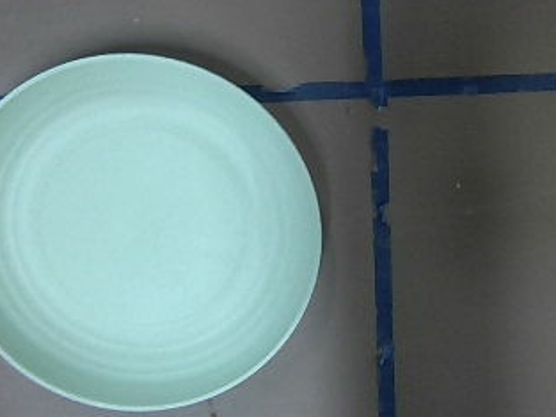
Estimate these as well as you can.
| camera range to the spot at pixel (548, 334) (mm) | 491 |
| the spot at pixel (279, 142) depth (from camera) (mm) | 440 |
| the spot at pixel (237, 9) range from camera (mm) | 447 |
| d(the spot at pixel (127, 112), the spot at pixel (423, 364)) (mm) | 228 |
